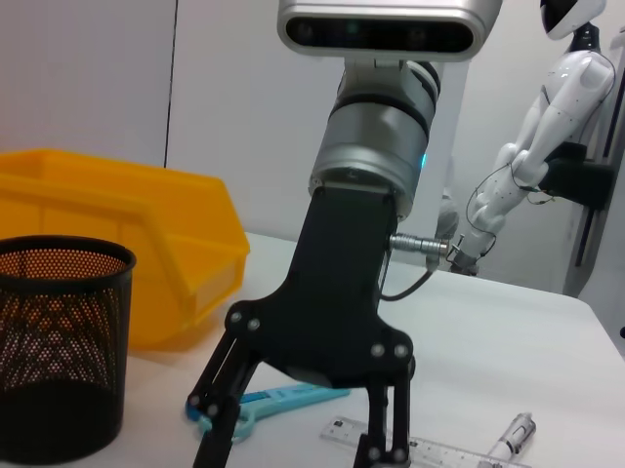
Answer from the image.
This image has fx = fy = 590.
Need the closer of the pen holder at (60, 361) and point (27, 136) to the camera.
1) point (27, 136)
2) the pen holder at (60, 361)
2) the pen holder at (60, 361)
